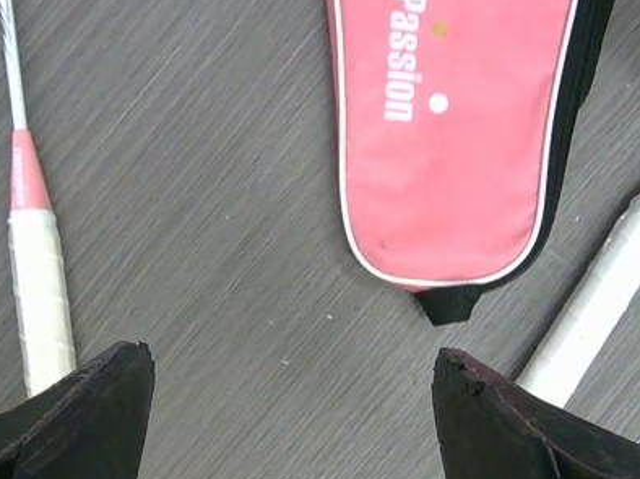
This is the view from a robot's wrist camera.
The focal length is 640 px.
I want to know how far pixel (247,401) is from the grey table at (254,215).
They're about 10 centimeters apart.

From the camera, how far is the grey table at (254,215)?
Depth: 35 centimeters.

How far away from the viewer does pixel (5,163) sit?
Around 35 centimeters.

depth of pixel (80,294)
Close to 35 centimeters.

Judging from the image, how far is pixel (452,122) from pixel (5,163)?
Around 24 centimeters, point to point.

